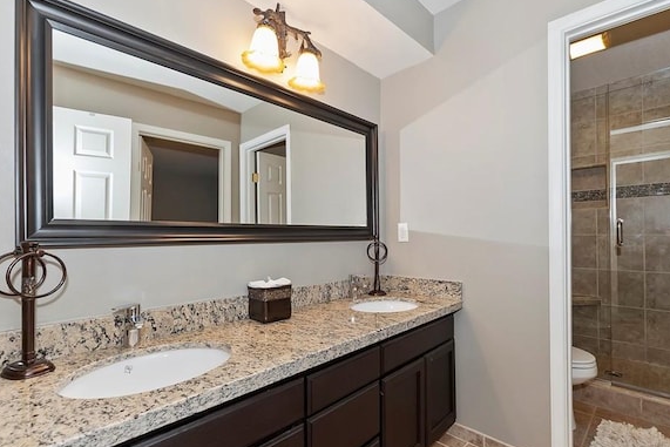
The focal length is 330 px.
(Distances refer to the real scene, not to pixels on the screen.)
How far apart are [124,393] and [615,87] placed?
11.8 ft

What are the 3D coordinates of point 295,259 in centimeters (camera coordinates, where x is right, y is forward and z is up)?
(-21, 172, -19)

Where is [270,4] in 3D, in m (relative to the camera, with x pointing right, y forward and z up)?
(-0.30, 1.58, 1.02)

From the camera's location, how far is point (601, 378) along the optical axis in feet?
7.69

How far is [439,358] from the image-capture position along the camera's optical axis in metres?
1.69

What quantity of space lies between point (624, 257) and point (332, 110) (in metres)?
2.54

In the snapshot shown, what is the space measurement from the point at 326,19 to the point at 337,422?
1827 millimetres

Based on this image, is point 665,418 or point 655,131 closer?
point 665,418

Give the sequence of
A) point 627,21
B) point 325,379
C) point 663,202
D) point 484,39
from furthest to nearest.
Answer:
point 663,202
point 484,39
point 627,21
point 325,379

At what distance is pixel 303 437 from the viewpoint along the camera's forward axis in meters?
1.01

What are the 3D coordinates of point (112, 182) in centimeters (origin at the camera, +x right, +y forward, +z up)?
(-76, 116, 14)

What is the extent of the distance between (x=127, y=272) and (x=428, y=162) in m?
1.64

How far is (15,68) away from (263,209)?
3.01ft

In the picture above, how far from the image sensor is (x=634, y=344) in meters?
2.41

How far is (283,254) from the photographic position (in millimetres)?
1669

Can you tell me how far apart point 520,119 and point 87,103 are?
1.84 meters

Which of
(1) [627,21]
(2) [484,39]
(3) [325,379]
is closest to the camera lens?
(3) [325,379]

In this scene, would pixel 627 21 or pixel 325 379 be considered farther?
pixel 627 21

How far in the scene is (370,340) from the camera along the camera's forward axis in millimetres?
1244

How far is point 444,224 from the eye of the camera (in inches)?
75.4

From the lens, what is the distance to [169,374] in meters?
1.09

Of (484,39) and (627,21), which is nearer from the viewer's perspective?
(627,21)

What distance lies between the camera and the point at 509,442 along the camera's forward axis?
161 centimetres
